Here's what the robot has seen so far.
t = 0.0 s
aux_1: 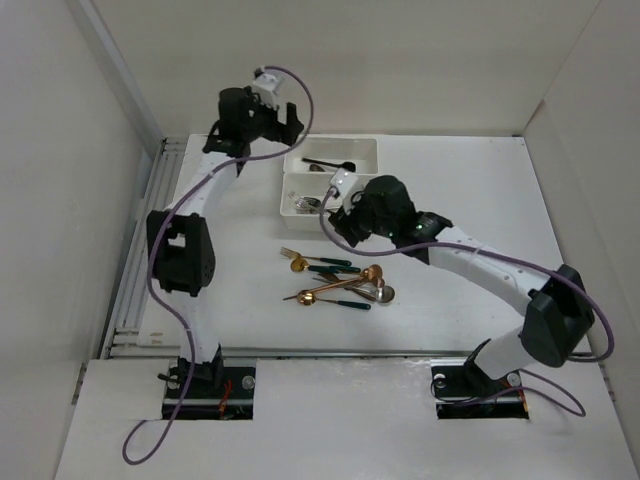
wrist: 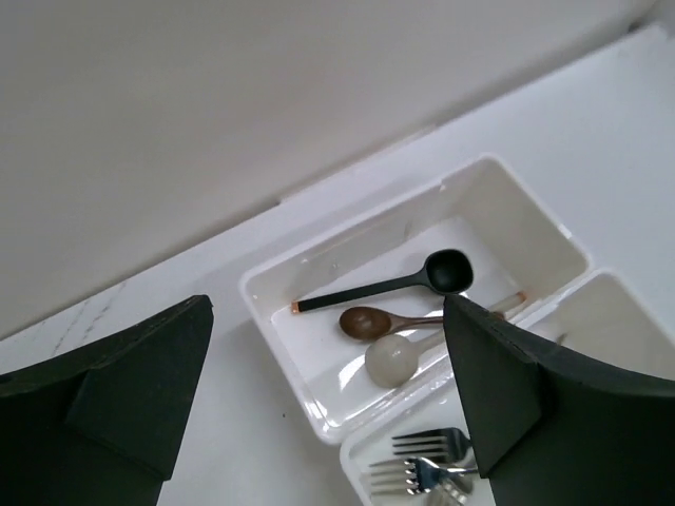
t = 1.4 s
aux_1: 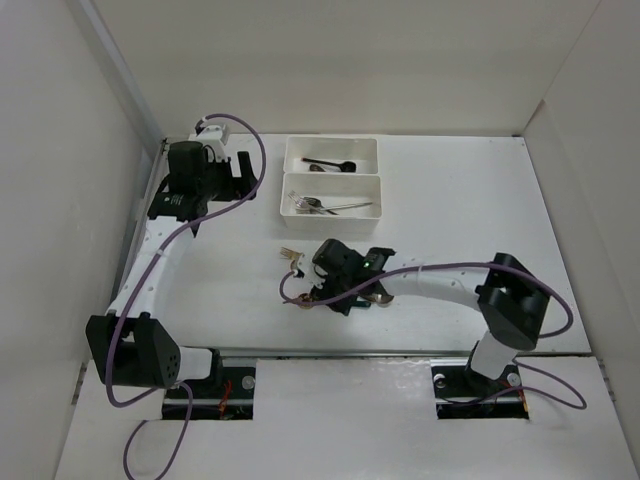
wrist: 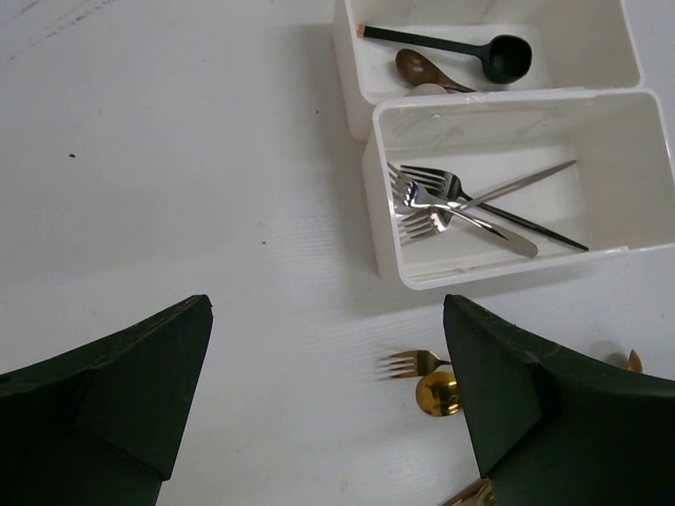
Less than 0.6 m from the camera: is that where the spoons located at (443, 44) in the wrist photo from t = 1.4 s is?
yes
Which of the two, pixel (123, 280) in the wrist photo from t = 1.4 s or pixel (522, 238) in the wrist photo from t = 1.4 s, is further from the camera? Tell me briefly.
Pixel (522, 238) in the wrist photo from t = 1.4 s.
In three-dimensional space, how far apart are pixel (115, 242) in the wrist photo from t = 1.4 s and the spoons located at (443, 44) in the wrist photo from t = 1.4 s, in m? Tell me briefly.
Just about 0.366 m.
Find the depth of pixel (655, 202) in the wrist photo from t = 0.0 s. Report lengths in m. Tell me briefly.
It's about 0.488 m away.
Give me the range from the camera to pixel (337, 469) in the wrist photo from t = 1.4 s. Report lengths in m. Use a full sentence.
Pixel (337, 469) in the wrist photo from t = 1.4 s sits about 0.355 m away.
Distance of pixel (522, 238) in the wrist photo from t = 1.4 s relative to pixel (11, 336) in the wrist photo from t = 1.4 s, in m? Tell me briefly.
Somewhere around 0.460 m.
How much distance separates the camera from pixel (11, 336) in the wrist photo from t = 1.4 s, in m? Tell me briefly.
I'd say 0.324 m.
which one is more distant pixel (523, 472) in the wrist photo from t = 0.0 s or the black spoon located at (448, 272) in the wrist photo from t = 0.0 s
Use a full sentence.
The black spoon located at (448, 272) in the wrist photo from t = 0.0 s is further away.
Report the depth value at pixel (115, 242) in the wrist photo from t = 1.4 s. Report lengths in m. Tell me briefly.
Depth: 0.349 m.
